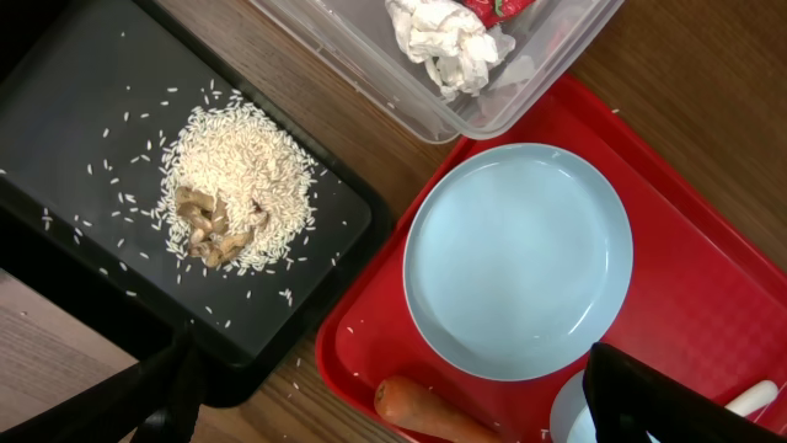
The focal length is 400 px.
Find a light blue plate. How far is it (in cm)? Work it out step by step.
Location: (520, 250)
Edges: (432, 347), (603, 176)
Size in the image = sqrt((603 - 432)**2 + (347 - 176)**2) = 242 px
True size ~ 18.7 cm
Depth = focal length * true size / size in the image = 400 * 18.7 / 242 = 30.9 cm
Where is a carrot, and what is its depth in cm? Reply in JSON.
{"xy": [411, 407], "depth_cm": 29.4}
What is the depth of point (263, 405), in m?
0.32
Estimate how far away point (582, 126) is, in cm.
31.9
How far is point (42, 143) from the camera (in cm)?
27.3
